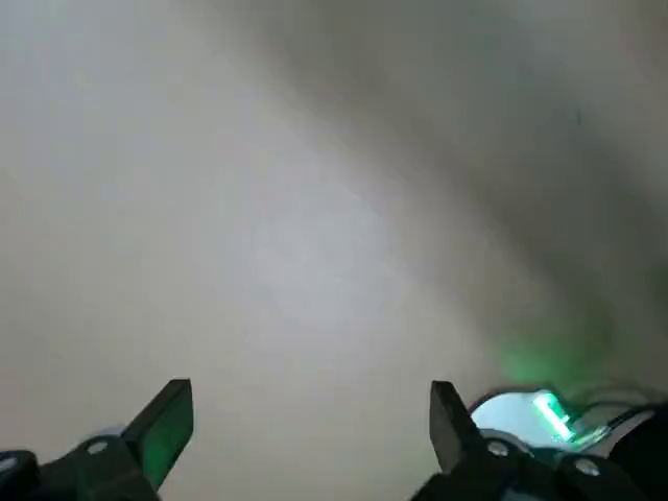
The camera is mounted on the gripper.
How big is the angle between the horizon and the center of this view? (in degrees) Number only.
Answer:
73
